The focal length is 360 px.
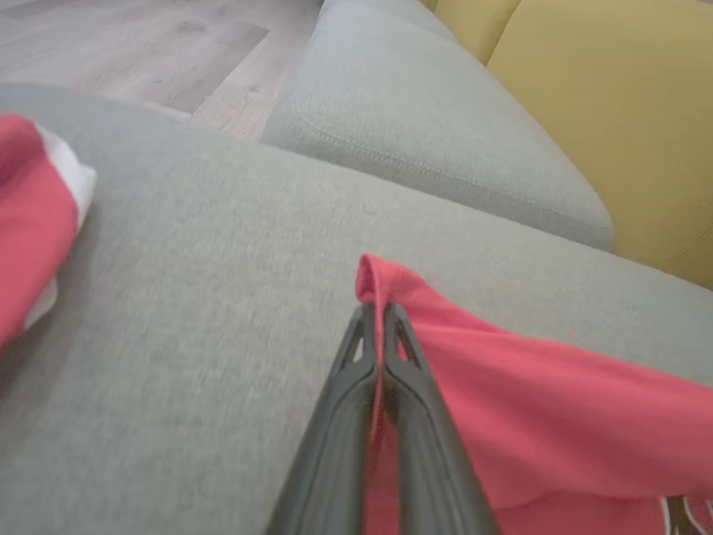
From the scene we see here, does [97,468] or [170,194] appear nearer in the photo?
[97,468]

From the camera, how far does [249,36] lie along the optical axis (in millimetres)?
1789

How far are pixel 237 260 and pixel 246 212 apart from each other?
4.3cm

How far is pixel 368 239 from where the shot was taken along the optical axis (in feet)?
0.770

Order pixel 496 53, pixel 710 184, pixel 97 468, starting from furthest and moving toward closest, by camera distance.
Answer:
pixel 496 53 > pixel 710 184 > pixel 97 468

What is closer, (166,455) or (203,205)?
(166,455)

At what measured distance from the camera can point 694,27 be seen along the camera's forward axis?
57.6 cm

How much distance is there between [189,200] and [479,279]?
184mm

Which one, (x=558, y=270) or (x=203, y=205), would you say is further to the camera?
(x=558, y=270)

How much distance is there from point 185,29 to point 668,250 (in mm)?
1861

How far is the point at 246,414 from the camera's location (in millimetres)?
132

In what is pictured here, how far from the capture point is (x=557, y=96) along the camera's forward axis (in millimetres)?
865

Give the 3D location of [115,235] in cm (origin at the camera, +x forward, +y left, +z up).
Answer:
(17.8, 11.5, 1.5)

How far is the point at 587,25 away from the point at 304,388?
1.090 metres

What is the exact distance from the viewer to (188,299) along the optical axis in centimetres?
16.2

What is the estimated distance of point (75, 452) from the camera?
11.0cm

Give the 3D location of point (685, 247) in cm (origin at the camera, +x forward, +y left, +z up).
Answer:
(50.8, -49.7, 3.1)

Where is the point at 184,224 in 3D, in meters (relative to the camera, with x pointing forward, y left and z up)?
(0.197, 0.090, 0.022)

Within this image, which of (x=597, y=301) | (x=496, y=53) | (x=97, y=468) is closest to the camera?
(x=97, y=468)

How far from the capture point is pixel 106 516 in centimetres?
10.1

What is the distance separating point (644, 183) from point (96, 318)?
2.436 feet

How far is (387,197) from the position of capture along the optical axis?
0.296 metres

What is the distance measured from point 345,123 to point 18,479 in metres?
0.444
